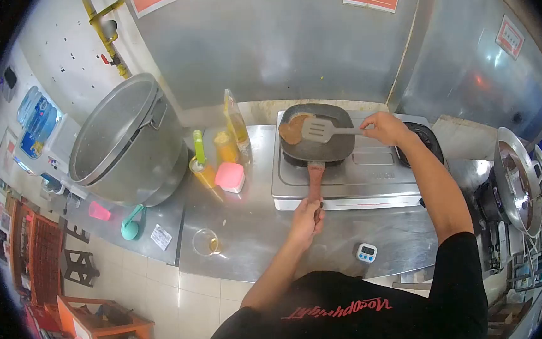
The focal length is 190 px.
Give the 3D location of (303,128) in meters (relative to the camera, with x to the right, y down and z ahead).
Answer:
(0.110, -0.142, 0.651)

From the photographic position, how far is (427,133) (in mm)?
569

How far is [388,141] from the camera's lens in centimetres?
39.2

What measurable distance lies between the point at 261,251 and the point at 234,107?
52.2 cm

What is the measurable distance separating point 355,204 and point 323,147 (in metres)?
0.229

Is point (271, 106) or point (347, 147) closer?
point (347, 147)

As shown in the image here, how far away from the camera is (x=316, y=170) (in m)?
0.546

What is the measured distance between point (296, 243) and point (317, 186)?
0.180 m

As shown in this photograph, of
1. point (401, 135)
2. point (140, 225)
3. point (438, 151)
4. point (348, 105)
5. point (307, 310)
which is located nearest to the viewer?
point (307, 310)

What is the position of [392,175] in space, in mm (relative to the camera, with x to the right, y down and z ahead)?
(433, 19, 598)

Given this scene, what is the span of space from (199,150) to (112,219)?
71.1 cm

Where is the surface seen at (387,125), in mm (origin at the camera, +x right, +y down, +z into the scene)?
(271, -105, 387)

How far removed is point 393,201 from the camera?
0.606m

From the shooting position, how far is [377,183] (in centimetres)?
61.8

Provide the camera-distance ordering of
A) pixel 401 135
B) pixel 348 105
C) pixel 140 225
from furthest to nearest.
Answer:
pixel 348 105, pixel 140 225, pixel 401 135

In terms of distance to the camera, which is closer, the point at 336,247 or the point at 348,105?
the point at 336,247

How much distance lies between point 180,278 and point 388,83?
6.307ft

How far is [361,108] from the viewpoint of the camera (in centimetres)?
90.5

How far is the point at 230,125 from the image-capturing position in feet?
2.212

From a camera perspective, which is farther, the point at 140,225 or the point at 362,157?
the point at 140,225

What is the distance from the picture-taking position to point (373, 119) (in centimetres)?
42.8

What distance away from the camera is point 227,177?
0.697 m

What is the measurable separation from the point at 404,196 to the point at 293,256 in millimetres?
502
